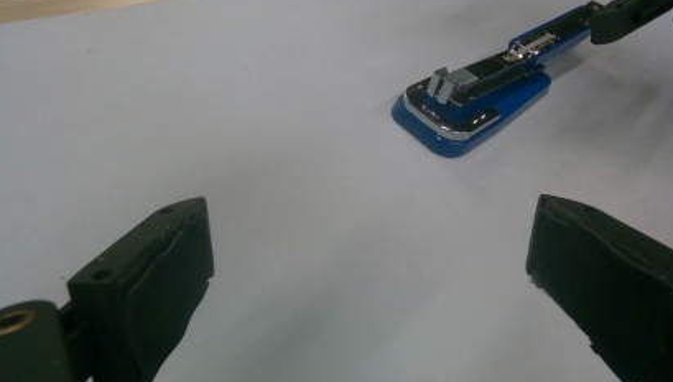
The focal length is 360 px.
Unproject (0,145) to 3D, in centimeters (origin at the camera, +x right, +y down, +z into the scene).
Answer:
(-18.3, -2.5, 19.2)

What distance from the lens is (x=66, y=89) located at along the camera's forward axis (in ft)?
0.736

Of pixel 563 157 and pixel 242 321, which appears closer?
pixel 242 321

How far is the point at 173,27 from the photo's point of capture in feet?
0.923

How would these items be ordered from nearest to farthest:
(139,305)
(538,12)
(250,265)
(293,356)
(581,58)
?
(139,305), (293,356), (250,265), (581,58), (538,12)

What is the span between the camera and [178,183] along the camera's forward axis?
0.189m

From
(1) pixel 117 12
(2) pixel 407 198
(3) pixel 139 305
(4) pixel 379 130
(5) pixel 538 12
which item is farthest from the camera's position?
(5) pixel 538 12

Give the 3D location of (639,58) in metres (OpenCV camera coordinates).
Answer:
(0.284, -0.124, 0.334)

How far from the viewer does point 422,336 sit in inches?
6.05

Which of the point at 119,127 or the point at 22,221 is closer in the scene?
the point at 22,221

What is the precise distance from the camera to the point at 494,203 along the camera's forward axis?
205 mm

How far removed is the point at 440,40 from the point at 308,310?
265 millimetres

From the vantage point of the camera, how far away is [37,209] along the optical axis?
0.560ft

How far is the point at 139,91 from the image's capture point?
0.231m

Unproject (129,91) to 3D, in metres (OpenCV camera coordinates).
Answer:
(-0.135, -0.065, 0.230)

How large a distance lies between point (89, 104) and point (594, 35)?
12.07 inches

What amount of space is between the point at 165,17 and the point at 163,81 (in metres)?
0.087

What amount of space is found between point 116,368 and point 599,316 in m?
0.094

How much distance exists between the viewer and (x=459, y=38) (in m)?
0.321

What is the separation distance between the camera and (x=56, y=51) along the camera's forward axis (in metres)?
0.246

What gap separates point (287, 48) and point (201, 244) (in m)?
0.231

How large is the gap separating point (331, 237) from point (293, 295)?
3.5 cm

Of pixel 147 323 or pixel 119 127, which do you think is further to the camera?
pixel 119 127
